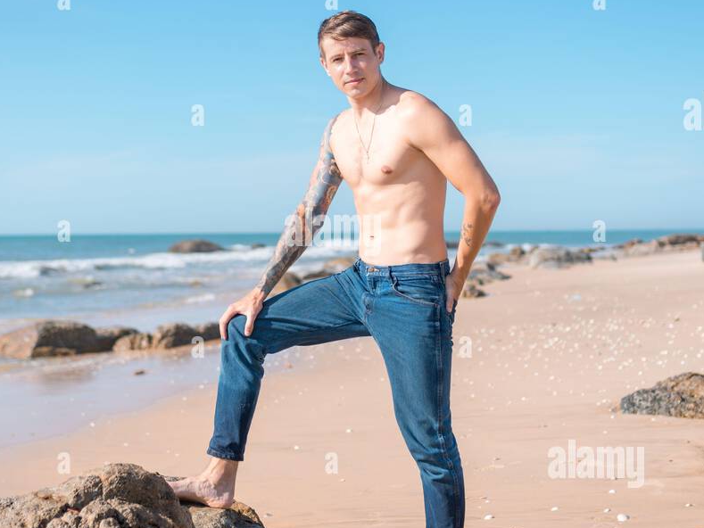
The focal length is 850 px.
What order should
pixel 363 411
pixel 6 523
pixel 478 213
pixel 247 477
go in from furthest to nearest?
pixel 363 411
pixel 247 477
pixel 478 213
pixel 6 523

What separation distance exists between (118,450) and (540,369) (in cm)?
489

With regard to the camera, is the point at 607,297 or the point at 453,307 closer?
the point at 453,307

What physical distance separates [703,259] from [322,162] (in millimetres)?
23763

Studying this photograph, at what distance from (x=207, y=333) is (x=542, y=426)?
26.0 ft

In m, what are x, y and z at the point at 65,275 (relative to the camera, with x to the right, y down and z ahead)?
(-12.64, 0.49, 37.25)

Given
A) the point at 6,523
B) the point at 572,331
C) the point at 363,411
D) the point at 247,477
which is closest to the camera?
the point at 6,523

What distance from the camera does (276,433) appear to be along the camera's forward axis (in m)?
7.42

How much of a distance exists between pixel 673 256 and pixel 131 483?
105 feet

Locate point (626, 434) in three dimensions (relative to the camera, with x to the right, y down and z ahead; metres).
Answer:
(2.11, 1.32, 6.59)

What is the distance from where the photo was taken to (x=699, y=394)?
280 inches

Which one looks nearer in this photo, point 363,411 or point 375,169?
point 375,169

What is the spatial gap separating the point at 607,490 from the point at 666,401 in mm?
2057

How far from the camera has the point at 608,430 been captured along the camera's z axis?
6.76m

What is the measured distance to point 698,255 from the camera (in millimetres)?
30780

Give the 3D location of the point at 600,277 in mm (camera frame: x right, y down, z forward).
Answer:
(6578, 368, 22653)

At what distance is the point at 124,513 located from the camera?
2961 mm

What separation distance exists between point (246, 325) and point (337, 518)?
1.74 meters

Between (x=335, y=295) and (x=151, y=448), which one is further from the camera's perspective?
(x=151, y=448)

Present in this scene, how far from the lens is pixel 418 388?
12.1ft

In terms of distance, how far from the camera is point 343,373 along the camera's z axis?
10290 millimetres

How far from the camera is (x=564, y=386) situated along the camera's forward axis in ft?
28.4

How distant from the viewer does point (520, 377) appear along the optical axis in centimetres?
934
